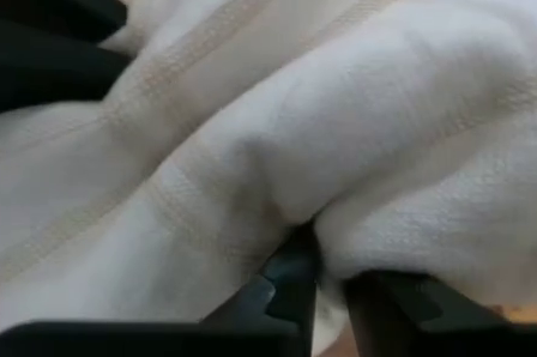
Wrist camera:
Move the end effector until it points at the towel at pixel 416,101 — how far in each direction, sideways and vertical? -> Approximately 1.3 cm to the right and 4.2 cm up.
